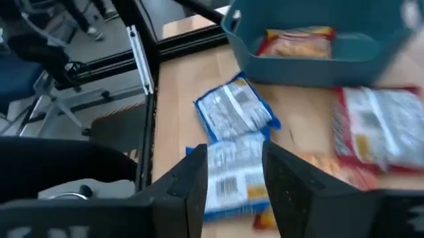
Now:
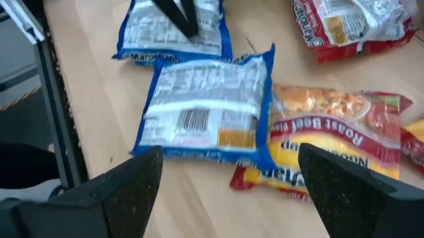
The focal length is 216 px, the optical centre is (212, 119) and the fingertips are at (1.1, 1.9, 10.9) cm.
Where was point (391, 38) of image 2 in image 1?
[414, 165]
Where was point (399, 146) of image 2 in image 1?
out of view
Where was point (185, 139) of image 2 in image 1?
[225, 202]
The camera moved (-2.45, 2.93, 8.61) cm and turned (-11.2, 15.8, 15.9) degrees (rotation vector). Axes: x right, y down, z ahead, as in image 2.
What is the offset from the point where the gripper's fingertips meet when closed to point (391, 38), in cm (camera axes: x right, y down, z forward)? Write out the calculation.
In image 1: (414, 165)
Lens distortion: small
Corrected for the turn = (414, 165) rotated by (11.2, -15.8, -15.9) degrees = (323, 79)
Disparity in x = 323 - 391 = -68 px
Pixels from centre = 323 - 212 = 111 px
Depth = (focal length × move right - pixels from centre × move ahead) / disparity = (216 × (-2.45) - 111 × 8.61) / (-68) = (-529.2 - 955.71) / (-68) = -1484.91 / (-68) = 21.8 cm
Right of the camera ≈ 18.4 cm
Down from the camera ≈ -8.4 cm
From the fingertips = (right, down, depth) - fingertips = (18.4, -8.4, 21.8) - (1.1, 1.9, 10.9) = (17.3, -10.3, 10.9) cm
Would the fingertips close on that exact spot? no
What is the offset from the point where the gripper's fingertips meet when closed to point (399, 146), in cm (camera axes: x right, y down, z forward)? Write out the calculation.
In image 1: out of view, so can't triangulate
Estimated depth ≈ 17.2 cm
Right of the camera ≈ 15.1 cm
Down from the camera ≈ 2.2 cm
From the fingertips = (right, down, depth) - fingertips = (15.1, 2.2, 17.2) - (1.1, 1.9, 10.9) = (14.0, 0.3, 6.3) cm
Would the fingertips close on that exact spot? no
